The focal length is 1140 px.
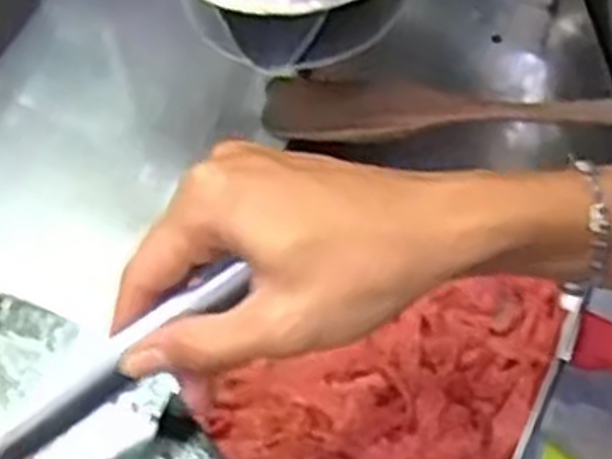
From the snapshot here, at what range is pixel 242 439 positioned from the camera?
1.871 feet

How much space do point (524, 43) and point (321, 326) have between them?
0.403m

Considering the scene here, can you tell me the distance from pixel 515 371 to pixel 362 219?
0.193 m

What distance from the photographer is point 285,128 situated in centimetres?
64.5

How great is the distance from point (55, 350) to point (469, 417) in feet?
0.648

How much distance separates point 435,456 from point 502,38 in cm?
30.8

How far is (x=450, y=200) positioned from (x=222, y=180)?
3.18 inches

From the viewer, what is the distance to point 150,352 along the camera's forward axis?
0.429m

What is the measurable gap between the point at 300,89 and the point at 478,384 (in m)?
0.195

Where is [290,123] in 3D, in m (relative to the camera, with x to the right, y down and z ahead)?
(-0.008, -0.059, 0.643)

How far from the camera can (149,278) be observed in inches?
16.79

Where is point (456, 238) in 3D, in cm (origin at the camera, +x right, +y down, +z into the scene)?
(5.3, 0.3, 39.9)

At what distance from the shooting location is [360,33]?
0.574 meters

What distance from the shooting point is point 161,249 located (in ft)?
1.384

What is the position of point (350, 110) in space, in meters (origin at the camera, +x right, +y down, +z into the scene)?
(0.025, -0.067, 0.643)

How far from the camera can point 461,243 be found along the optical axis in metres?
0.399

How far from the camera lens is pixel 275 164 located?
16.25 inches

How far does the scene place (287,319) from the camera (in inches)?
15.84
